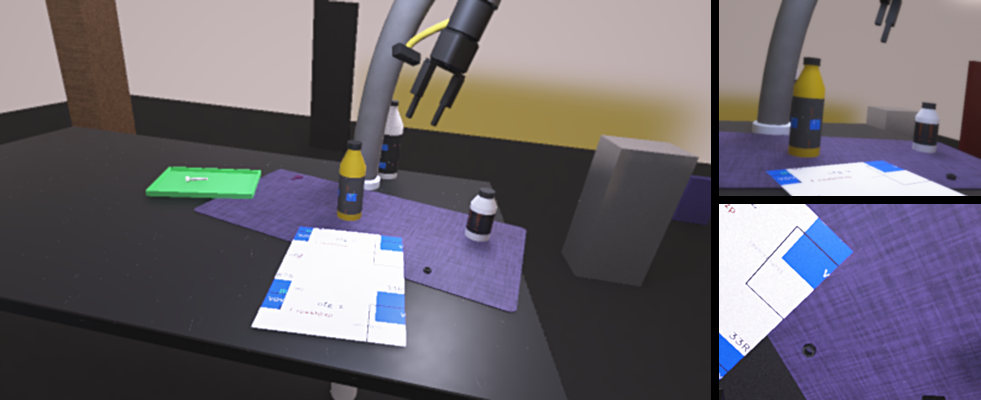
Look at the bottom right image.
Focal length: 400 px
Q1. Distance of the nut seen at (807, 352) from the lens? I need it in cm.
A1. approximately 41.6 cm

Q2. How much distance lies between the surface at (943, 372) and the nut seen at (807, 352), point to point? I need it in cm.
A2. approximately 13.7 cm

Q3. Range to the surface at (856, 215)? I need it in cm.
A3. approximately 34.0 cm

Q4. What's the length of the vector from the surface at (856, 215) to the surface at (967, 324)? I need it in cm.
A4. approximately 13.7 cm

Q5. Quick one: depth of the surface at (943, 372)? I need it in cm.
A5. approximately 39.1 cm

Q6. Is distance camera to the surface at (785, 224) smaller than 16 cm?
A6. no

